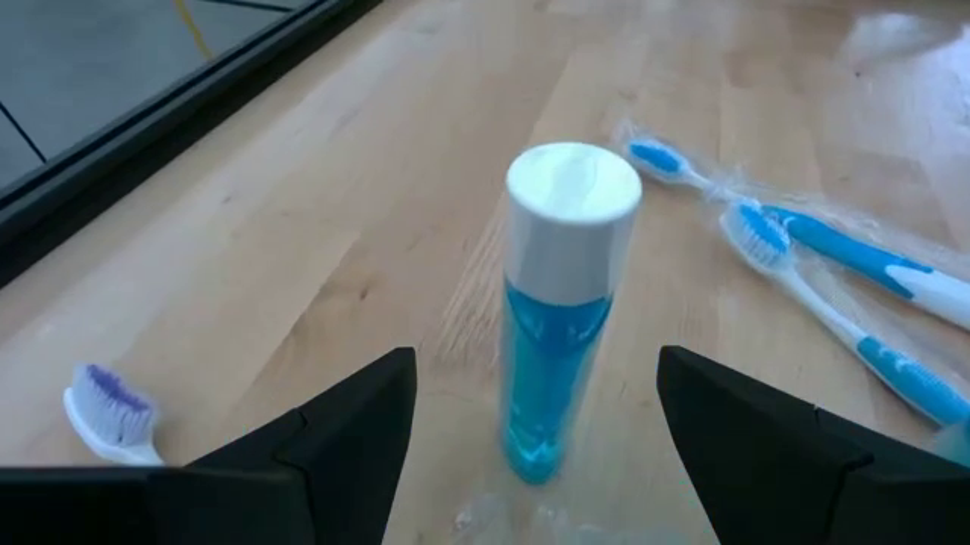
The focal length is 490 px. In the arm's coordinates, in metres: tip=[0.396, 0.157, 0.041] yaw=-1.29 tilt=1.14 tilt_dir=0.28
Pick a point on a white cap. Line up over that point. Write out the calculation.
White cap: pixel (570, 227)
Going straight down, the gripper lands at: (534, 362)
Offset right in the image ~ 0.003 m
Offset up in the image ~ -0.005 m (measured in the arm's xy plane; from this camera angle, the point appears above the landing spot)
Image right, in the arm's axes = (cos(yaw), sin(yaw)) = (cos(-1.29), sin(-1.29)) = (0.277, -0.961)
Image up, in the arm's axes = (-sin(yaw), cos(yaw)) = (0.961, 0.277)
Move = offset right * image right + offset up * image up = 0.003 * (0.277, -0.961) + (-0.005) * (0.961, 0.277) = (-0.004, -0.004) m
New position = tip + move = (0.396, 0.157) + (-0.004, -0.004) = (0.392, 0.153) m
Distance to move = sqrt((-0.004)**2 + (-0.004)**2) = 0.006 m
Lined up to begin with (within 0.02 m)? 0.006 < 0.02, so yes
